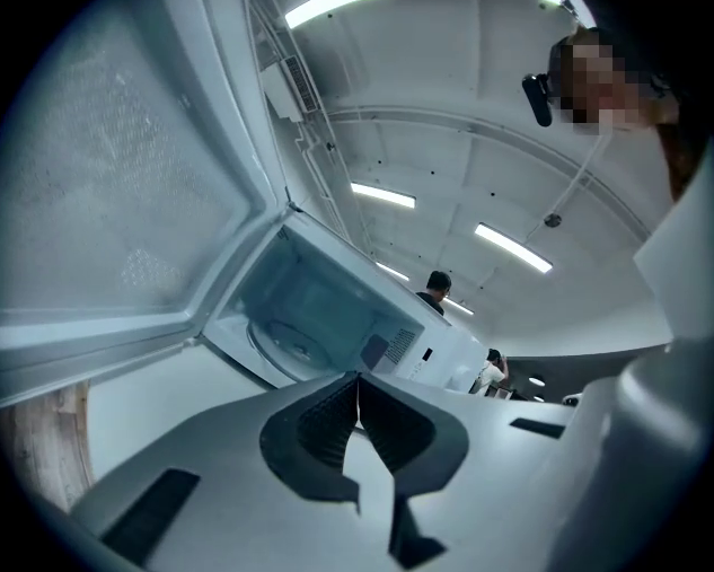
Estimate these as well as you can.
**Question:** Locate a plate with one point.
**Answer:** (293, 341)

**Question:** What's the camera depth reading for the spot at (475, 194)? Report lengths in cm.
**Answer:** 223

**Question:** How far off is the spot at (219, 275) from whoever took this picture? Report lengths in cm.
**Answer:** 15

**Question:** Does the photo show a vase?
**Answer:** no

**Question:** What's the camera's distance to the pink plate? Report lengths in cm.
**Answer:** no pink plate in this image

